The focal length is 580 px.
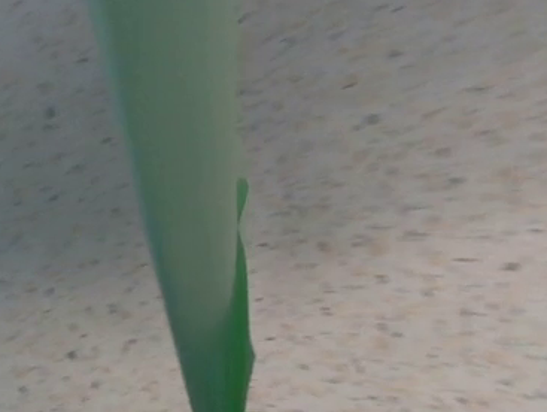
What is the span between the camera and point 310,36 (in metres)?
0.235

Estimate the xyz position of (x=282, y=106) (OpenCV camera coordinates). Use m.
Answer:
(0.003, -0.039, 0.234)

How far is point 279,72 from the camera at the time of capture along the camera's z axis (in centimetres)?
23.5

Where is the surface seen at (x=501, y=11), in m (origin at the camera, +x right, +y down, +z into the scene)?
(0.084, -0.072, 0.225)

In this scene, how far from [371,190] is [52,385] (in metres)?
0.156

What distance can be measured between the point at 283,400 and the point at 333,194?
0.082 m

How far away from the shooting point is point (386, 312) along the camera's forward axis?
0.221 meters

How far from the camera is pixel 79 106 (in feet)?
0.811

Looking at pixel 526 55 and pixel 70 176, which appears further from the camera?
pixel 70 176

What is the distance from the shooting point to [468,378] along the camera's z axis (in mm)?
215

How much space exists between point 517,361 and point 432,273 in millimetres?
43

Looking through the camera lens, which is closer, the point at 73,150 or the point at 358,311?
the point at 358,311

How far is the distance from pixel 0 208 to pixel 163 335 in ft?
0.306

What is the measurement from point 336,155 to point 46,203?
12.5 cm

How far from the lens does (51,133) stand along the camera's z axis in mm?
248

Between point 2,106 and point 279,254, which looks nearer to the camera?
point 279,254

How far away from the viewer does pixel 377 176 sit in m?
0.226

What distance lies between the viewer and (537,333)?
0.213m

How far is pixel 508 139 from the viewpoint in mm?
220

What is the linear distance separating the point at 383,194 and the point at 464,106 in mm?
44

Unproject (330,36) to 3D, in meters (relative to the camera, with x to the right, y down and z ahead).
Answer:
(0.022, -0.066, 0.233)
